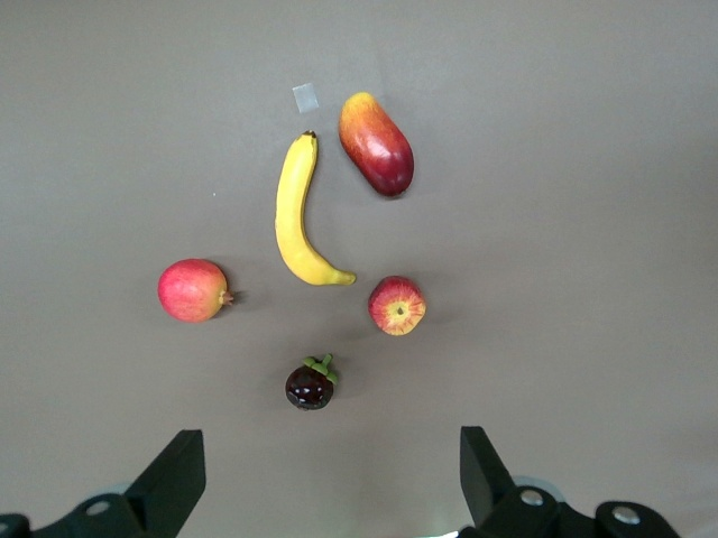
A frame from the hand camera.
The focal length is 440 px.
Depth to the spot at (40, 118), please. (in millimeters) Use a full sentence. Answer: Measured from the camera, the spot at (40, 118) is 518 mm away.
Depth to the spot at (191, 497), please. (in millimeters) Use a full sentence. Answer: Measured from the camera, the spot at (191, 497) is 137 mm away.
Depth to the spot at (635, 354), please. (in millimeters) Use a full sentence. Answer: Measured from the camera, the spot at (635, 354) is 584 mm away.
